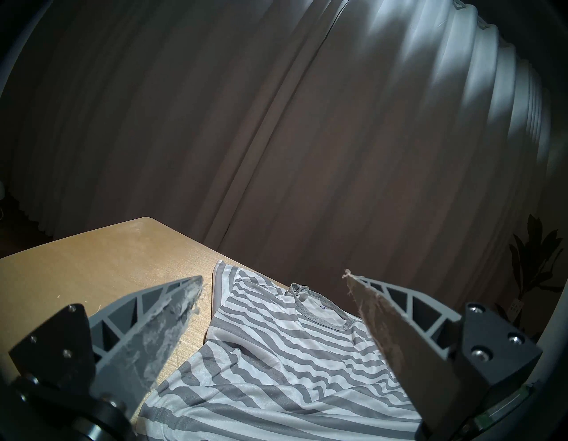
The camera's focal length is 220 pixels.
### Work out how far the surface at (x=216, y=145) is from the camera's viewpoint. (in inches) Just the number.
40.7

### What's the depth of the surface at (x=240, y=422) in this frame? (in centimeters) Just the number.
17.7

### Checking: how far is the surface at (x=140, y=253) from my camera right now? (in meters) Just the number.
0.373

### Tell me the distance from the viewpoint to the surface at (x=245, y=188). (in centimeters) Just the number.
106.9

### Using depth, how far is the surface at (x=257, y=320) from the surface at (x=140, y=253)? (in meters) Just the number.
0.242

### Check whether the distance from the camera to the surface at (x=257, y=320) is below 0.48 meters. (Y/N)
Y

